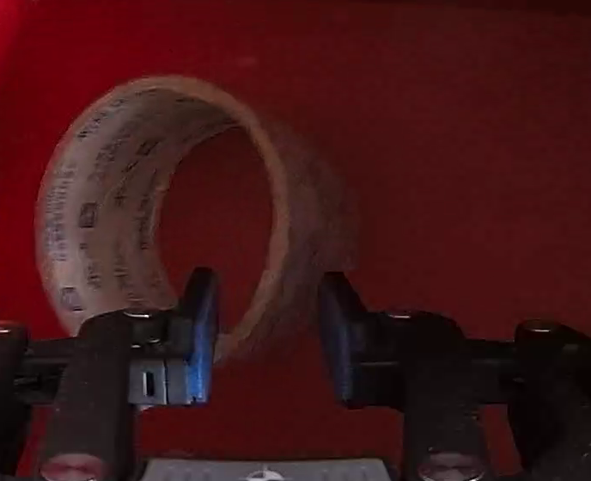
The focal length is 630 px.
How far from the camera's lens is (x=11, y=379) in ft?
0.269

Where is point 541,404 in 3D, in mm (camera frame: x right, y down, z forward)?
(31, 22, 75)

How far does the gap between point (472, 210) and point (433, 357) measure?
116mm

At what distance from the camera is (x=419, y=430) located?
0.069 metres

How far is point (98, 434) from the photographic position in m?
0.066

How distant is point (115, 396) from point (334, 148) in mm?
150

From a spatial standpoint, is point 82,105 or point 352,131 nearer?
point 352,131

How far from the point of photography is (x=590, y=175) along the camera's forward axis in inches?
7.06

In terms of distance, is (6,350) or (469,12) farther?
(469,12)

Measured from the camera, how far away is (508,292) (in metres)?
0.191

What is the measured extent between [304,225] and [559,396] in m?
0.083

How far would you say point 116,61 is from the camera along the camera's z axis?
247 mm

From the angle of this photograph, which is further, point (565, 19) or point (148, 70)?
point (148, 70)

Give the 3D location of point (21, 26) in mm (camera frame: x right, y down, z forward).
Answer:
(-128, -96, 266)

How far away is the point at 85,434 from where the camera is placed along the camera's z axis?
0.066 m

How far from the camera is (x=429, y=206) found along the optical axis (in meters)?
0.200

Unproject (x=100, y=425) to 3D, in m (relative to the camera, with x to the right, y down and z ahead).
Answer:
(-0.022, 0.022, 0.068)

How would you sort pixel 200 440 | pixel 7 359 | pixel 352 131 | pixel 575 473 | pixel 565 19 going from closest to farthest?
pixel 575 473, pixel 7 359, pixel 565 19, pixel 352 131, pixel 200 440

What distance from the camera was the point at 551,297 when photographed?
0.610ft

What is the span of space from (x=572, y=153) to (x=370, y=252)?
0.235ft

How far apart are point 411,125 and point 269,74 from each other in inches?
2.15

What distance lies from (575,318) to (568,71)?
0.248 feet

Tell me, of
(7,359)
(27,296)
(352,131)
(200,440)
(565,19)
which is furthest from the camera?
(27,296)
